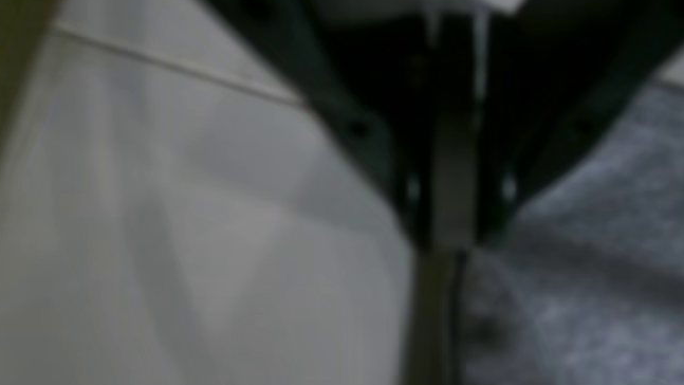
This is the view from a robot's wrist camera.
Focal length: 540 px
sensor-to-pixel (336,87) distance:
2.9 inches
pixel (519,270) z distance from camera:
5.1 inches
pixel (146,8) camera depth:
4.5 inches
closer: pixel (292,43) or pixel (439,279):
pixel (292,43)
camera range to pixel (68,85):
4.1 inches
depth at pixel (324,201):
4.6 inches
measured distance pixel (519,270) to pixel (68,85):
3.8 inches
